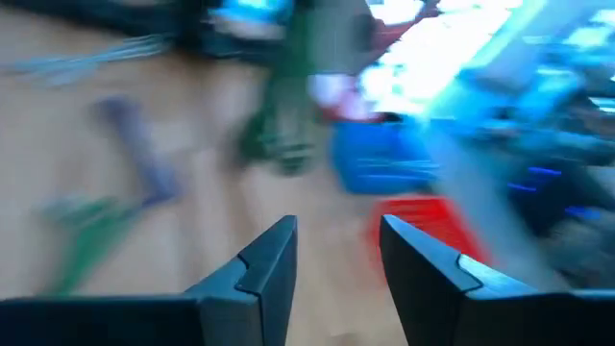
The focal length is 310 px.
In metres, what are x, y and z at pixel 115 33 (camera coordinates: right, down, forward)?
(-0.299, -0.211, 0.464)

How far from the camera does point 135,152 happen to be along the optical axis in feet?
1.153

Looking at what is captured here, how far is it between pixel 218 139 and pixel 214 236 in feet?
0.489

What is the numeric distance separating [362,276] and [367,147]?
232 mm

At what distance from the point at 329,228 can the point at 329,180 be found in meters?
0.088

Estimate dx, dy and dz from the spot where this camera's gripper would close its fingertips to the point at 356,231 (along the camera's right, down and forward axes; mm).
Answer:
(48, 62, 322)

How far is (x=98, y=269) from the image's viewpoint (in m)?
0.263

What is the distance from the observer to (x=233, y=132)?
44.7 centimetres

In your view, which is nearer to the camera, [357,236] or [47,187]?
[47,187]

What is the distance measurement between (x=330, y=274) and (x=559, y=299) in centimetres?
34.4

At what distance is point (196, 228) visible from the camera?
328mm

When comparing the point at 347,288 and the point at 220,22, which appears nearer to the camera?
the point at 347,288

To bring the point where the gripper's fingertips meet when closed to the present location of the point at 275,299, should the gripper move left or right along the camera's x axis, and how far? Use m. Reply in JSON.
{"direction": "left", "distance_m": 0.019}

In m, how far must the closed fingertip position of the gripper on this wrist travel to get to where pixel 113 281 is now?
0.248

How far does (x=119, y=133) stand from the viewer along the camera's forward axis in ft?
1.176

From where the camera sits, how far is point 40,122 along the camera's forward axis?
0.323m

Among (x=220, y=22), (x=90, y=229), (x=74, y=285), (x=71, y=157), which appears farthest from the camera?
(x=220, y=22)

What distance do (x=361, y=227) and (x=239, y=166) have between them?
0.189m

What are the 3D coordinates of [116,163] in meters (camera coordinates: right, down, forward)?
(-0.212, -0.010, 0.333)

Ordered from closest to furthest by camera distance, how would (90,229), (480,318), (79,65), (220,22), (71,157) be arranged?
(480,318) → (90,229) → (71,157) → (79,65) → (220,22)

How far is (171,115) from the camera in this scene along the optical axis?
0.412 m

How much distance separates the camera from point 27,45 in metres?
0.379

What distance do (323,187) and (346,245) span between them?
0.307 ft

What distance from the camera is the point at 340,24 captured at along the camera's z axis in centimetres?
47.5

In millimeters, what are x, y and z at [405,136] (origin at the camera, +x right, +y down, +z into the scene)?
(166, -65, 559)

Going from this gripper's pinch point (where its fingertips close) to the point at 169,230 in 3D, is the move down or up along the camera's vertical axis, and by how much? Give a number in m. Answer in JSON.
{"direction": "down", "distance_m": 0.039}

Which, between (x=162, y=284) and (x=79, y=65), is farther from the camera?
(x=79, y=65)
